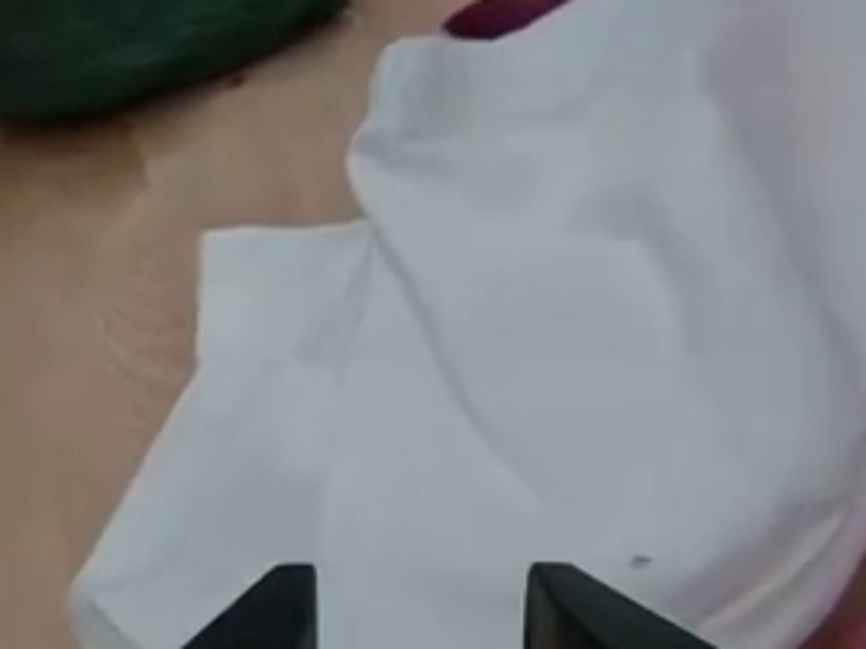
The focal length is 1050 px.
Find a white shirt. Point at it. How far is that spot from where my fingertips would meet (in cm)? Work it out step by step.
Where the fingertips would meet: at (421, 603), depth ~ 10.9 cm
White shirt: at (573, 360), depth ~ 21.9 cm
Ahead = object depth - fingertip depth = 21.9 - 10.9 = 11.0 cm
Right of the fingertips ~ 4.2 cm
Down from the fingertips ~ -3.2 cm
Distance = sqrt(ahead**2 + right**2 + down**2) = sqrt(11.0**2 + 4.2**2 + (-3.2)**2) = 12.2 cm
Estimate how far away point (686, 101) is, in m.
0.228
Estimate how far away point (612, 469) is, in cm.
20.4
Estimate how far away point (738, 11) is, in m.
0.233
